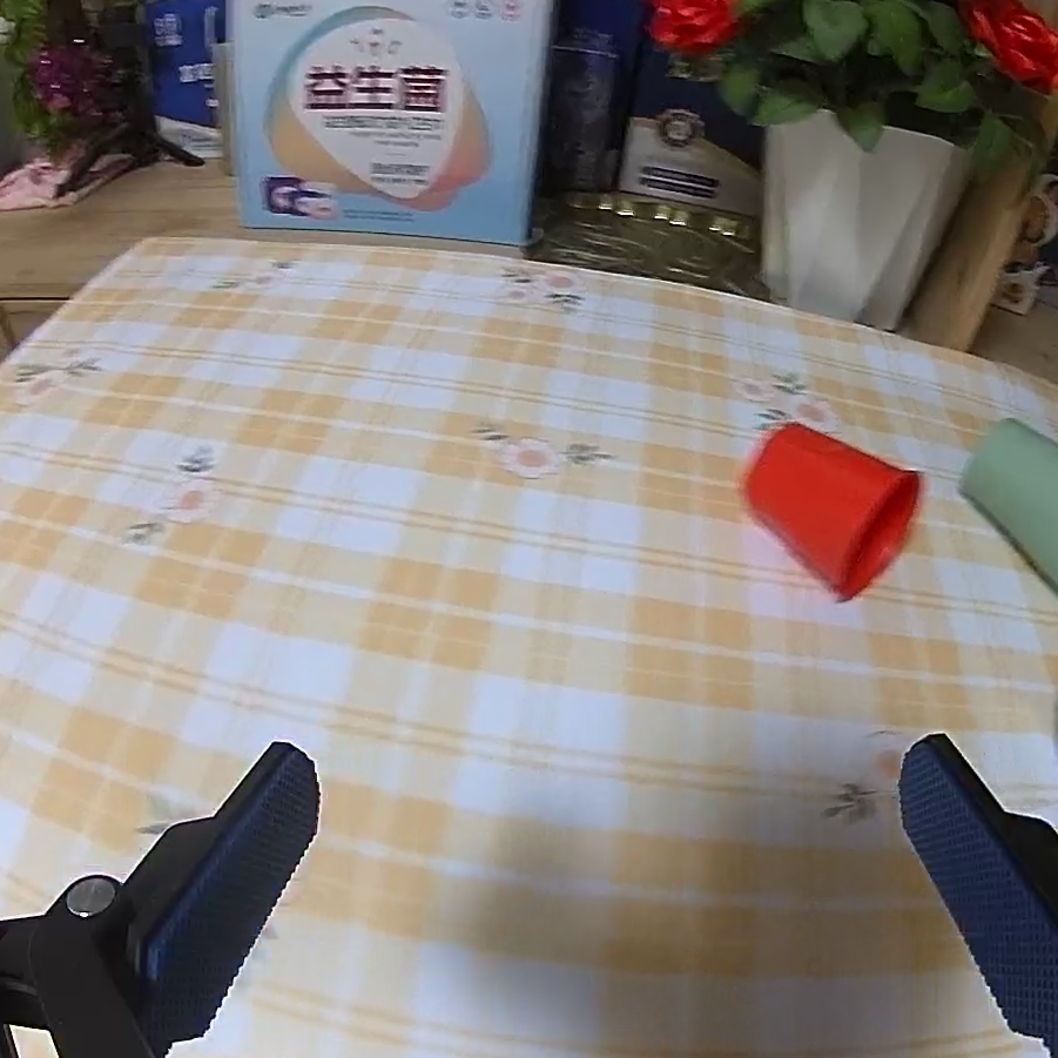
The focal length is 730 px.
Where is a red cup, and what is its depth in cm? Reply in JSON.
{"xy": [828, 506], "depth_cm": 29.3}
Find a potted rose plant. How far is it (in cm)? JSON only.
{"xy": [857, 109], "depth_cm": 37.4}
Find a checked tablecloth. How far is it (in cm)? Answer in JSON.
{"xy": [373, 578], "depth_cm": 29.0}
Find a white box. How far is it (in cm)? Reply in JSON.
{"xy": [388, 109], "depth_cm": 49.9}
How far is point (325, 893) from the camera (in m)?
0.199
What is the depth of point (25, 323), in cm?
52.8
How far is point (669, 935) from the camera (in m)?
0.207
